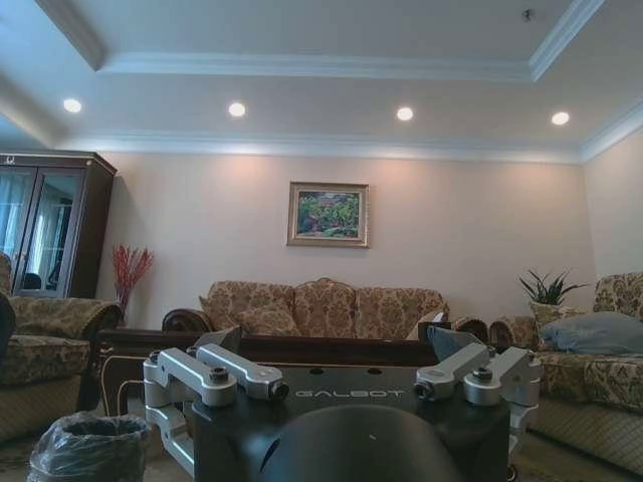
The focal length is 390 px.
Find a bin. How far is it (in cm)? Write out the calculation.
Pixel: (89, 447)
Edge pixels: (34, 446), (146, 446)
Span in the image = 146 − 34 = 112 px
Real span ≈ 27.1 cm
Distance from the camera = focal length × real span / span in the image = 390 × 27.1 / 112 = 94.4 cm
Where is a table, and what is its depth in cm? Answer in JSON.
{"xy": [301, 349], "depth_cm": 155.7}
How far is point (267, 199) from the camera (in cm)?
390.7
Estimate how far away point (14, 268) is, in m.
3.283
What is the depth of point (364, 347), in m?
1.543
